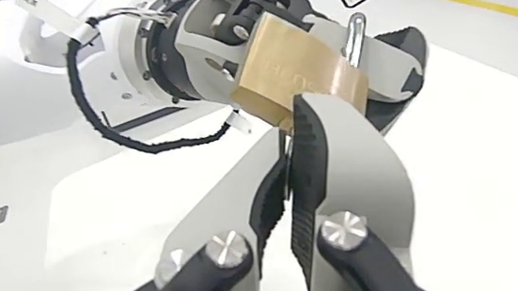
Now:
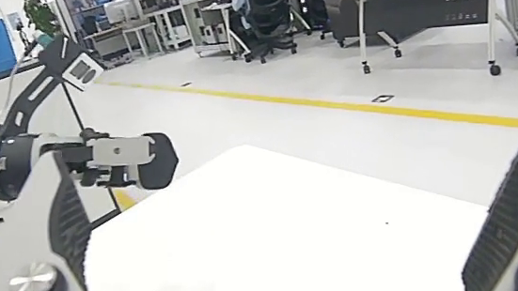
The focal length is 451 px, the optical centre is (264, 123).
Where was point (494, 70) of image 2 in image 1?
out of view
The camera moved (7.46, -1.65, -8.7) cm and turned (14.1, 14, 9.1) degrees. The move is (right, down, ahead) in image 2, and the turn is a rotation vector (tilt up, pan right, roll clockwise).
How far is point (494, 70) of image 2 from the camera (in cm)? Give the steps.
Match in image 1: out of view, so can't triangulate
Estimated depth ≈ 272.9 cm
